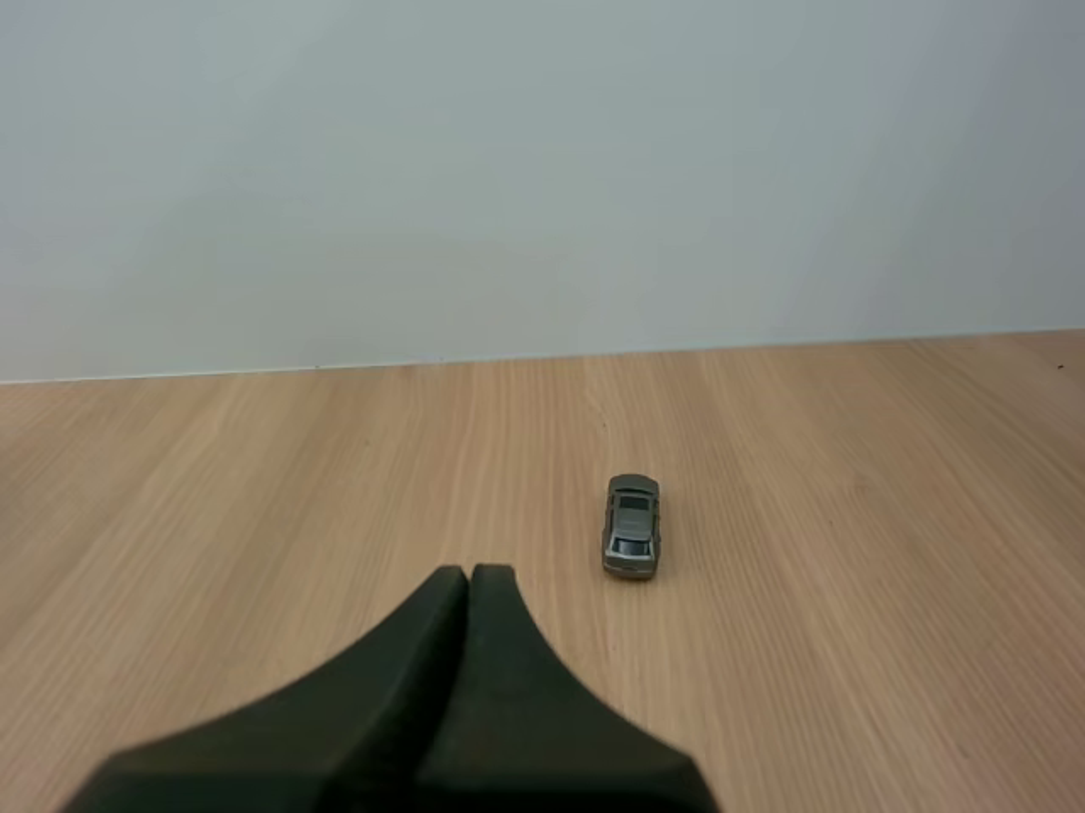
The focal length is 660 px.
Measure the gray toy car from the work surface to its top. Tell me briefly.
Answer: It stands 22 millimetres high.
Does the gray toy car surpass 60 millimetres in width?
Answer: No
